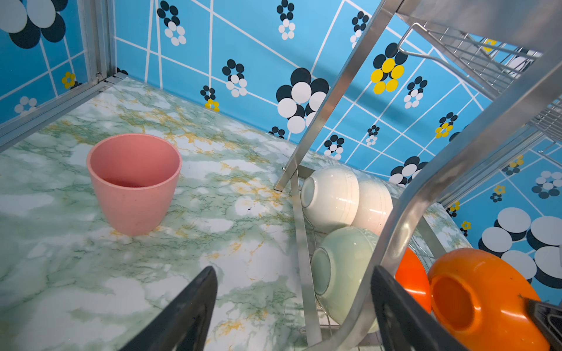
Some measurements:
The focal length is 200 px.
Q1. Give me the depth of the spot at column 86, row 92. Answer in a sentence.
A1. The camera is 15.9 inches from the spot at column 86, row 92.

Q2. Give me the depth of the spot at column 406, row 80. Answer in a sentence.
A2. The camera is 22.4 inches from the spot at column 406, row 80.

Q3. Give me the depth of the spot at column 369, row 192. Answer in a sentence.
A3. The camera is 13.4 inches from the spot at column 369, row 192.

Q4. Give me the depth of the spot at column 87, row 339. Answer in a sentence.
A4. The camera is 7.3 inches from the spot at column 87, row 339.

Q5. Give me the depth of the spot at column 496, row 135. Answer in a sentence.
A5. The camera is 4.5 inches from the spot at column 496, row 135.

